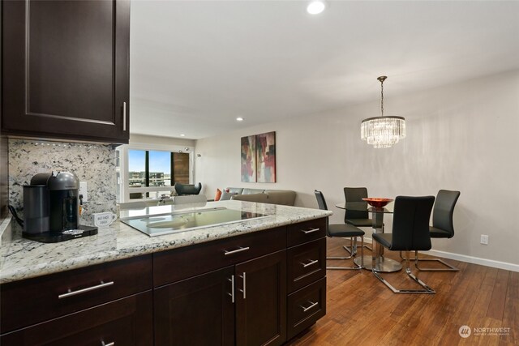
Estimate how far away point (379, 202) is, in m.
3.221
